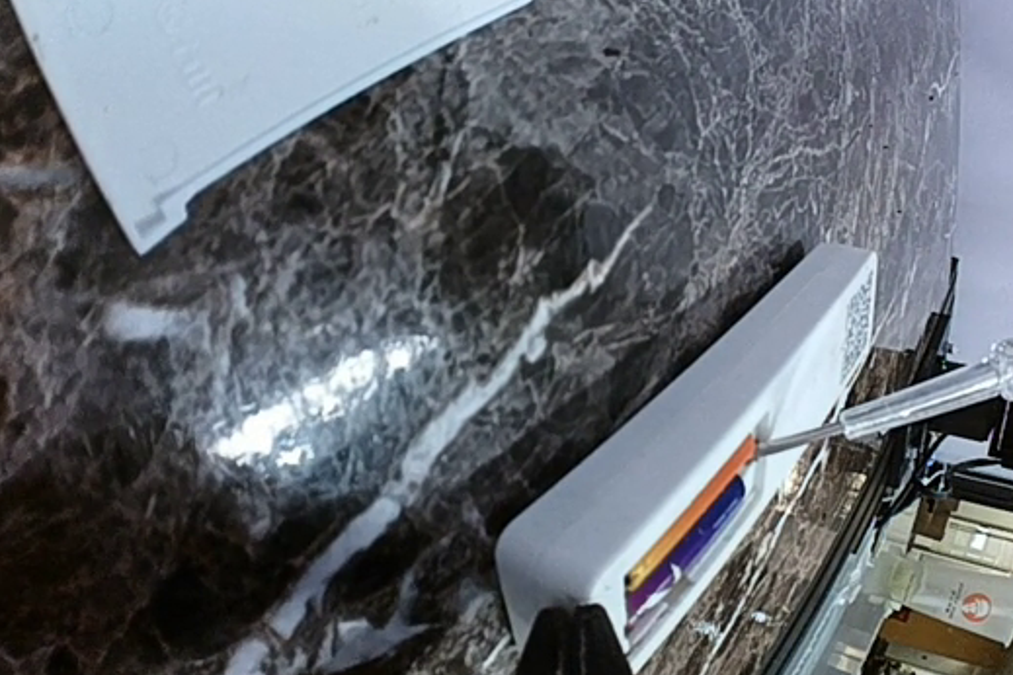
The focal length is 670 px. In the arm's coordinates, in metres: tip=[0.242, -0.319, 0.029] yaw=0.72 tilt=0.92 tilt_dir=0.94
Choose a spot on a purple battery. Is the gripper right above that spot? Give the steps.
Purple battery: pixel (697, 539)
Spot straight below the gripper: (492, 590)
Error right in the image ≈ 0.032 m
Error up in the image ≈ 0.000 m
Image right, in the arm's axes = (cos(yaw), sin(yaw)) = (cos(0.72), sin(0.72)) = (0.752, 0.659)
Image up, in the arm's axes = (-sin(yaw), cos(yaw)) = (-0.659, 0.752)
Move = error right · image right + error up · image up = 0.032 · (0.752, 0.659) + 0.000 · (-0.659, 0.752) = (0.024, 0.021) m
Goal = tip + move = (0.242, -0.319) + (0.024, 0.021) = (0.266, -0.298) m
Length of the move = √(0.024² + 0.021²) = 0.032 m
Lined up (within 0.02 m)? 0.032 ≥ 0.02, so no
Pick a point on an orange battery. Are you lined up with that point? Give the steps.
Orange battery: pixel (744, 455)
Spot straight below the gripper: (492, 590)
Error right in the image ≈ 0.048 m
Error up in the image ≈ 0.011 m
Image right, in the arm's axes = (cos(yaw), sin(yaw)) = (cos(0.72), sin(0.72)) = (0.752, 0.659)
Image up, in the arm's axes = (-sin(yaw), cos(yaw)) = (-0.659, 0.752)
Move = error right · image right + error up · image up = 0.048 · (0.752, 0.659) + 0.011 · (-0.659, 0.752) = (0.029, 0.040) m
Goal = tip + move = (0.242, -0.319) + (0.029, 0.040) = (0.271, -0.279) m
Length of the move = √(0.029² + 0.040²) = 0.049 m
Lined up (within 0.02 m)? 0.049 ≥ 0.02, so no
